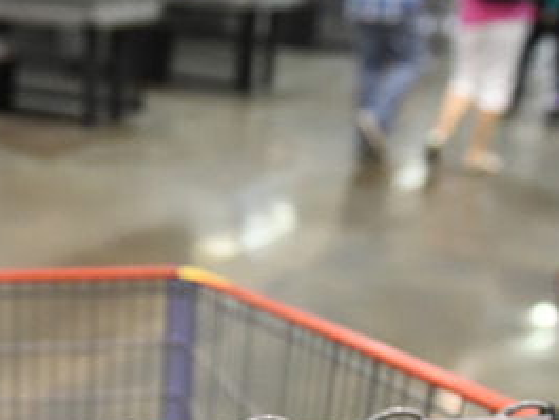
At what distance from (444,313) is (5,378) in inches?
79.3

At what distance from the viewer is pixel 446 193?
20.4ft

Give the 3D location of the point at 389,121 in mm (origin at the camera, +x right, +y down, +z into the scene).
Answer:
(732, -607, 6903)

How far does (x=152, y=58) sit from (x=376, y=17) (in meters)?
3.62

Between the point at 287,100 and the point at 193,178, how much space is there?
2941mm

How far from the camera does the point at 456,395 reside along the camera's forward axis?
5.30ft

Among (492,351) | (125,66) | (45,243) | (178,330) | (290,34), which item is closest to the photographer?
(178,330)

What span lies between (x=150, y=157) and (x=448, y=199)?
1995 mm

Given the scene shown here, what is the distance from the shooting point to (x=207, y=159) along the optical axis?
6.61 m

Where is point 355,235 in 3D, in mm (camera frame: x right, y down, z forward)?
(388, 144, 5193)

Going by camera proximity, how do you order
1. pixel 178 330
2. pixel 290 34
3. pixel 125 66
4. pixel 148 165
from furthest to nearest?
1. pixel 290 34
2. pixel 125 66
3. pixel 148 165
4. pixel 178 330

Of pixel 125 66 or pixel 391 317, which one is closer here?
pixel 391 317

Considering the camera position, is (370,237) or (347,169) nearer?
(370,237)

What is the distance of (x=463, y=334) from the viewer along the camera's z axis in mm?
4037

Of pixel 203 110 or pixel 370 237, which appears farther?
pixel 203 110

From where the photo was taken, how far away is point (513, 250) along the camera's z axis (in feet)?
17.2

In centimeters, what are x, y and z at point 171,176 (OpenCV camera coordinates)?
(-71, -22, 612)

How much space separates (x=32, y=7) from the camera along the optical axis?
6.95m

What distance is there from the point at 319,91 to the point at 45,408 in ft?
22.7

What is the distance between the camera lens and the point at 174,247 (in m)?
4.78

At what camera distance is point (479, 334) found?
4.06 m

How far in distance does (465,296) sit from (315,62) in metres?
7.09

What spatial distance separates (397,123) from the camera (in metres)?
8.18
